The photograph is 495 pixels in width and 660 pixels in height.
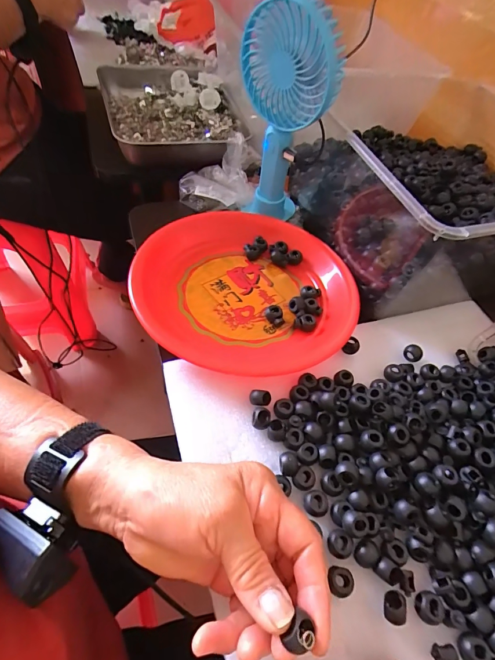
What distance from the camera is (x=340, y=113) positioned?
0.58 m

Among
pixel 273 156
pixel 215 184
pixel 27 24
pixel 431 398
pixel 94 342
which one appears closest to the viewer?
pixel 431 398

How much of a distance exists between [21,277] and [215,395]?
1258mm

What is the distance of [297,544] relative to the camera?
0.661 feet

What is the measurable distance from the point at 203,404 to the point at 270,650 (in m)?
0.16

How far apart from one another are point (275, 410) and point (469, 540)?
0.545ft

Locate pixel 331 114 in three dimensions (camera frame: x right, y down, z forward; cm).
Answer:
(13.6, -34.7, 57.0)

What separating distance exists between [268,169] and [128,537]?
0.39 meters

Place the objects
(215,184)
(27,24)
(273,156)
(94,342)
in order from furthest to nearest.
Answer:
(94,342) → (27,24) → (215,184) → (273,156)

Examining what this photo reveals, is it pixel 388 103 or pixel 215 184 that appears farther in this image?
pixel 388 103

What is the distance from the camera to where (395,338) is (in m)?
0.37

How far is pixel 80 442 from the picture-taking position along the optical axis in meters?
0.24

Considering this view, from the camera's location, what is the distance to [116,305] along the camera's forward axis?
1.24 metres

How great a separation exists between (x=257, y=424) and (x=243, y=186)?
323 millimetres

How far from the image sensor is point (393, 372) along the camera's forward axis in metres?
0.34

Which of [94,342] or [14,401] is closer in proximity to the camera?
[14,401]

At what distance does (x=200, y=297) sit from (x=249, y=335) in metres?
0.07

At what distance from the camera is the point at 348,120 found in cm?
60.3

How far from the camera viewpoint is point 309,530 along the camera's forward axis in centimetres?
20.6

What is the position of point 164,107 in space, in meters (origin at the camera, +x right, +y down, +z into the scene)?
(-0.135, -0.363, 0.576)

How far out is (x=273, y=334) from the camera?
1.156 ft

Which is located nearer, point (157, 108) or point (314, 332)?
point (314, 332)

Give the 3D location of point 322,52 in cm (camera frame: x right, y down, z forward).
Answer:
(6.4, -23.8, 30.3)
